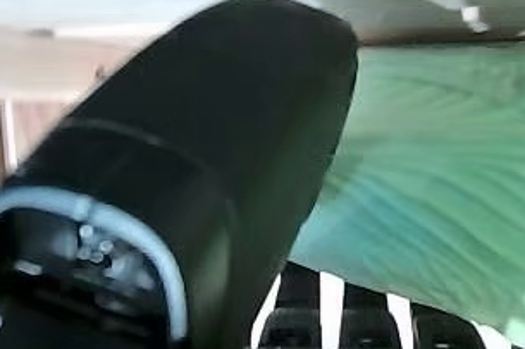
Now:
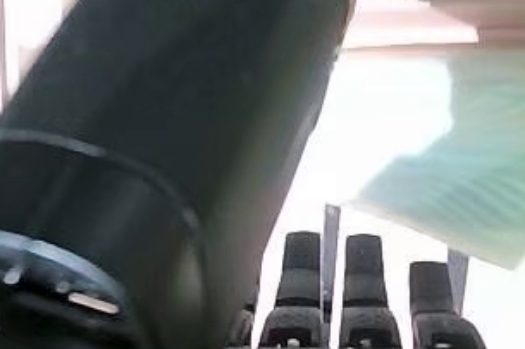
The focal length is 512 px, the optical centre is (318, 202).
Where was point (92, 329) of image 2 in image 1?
on the gripper
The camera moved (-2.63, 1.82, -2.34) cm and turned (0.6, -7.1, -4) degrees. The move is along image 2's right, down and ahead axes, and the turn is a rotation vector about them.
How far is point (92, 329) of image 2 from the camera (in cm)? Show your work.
In image 1: it moves with the camera, so can't triangulate
Depth by eye ≈ 4.9 cm
